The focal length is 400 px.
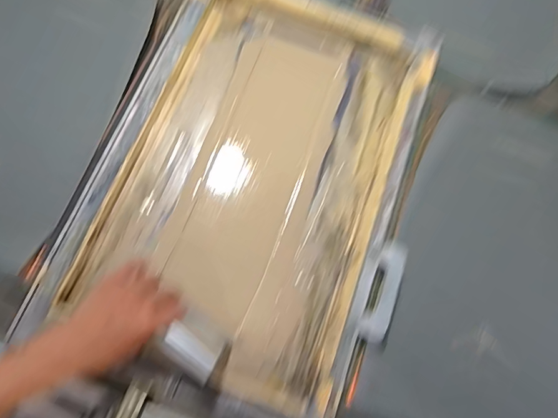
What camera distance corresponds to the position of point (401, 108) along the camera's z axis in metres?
0.634

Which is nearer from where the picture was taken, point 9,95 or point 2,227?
point 9,95

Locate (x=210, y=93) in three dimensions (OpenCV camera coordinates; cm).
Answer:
(-11.2, -19.1, 63.6)

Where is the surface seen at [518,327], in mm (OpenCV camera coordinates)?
(352, 170, 612)

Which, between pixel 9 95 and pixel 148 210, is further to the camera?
pixel 9 95

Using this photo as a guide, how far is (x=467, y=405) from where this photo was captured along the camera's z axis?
24.00 inches

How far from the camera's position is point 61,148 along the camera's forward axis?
2.698 ft

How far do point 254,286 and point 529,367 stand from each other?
1.335ft

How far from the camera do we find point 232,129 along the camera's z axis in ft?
2.071

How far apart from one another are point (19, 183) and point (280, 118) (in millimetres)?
534

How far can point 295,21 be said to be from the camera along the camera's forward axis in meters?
0.663

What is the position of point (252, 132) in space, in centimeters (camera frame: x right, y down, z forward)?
(-4.3, -12.5, 63.4)

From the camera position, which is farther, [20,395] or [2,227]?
[2,227]

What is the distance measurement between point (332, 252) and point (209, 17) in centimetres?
44.0

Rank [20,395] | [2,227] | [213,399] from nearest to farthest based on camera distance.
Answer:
[20,395], [213,399], [2,227]

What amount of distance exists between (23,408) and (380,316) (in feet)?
1.439

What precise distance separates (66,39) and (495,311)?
883mm

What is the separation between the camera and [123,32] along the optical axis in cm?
79.7

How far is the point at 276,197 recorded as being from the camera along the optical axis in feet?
2.022

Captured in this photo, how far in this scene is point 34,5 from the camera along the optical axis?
66.6 centimetres

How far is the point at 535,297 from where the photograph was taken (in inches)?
24.19

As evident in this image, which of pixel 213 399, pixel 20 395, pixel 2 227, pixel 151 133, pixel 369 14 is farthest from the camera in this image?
pixel 2 227

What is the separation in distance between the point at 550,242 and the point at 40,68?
3.034ft
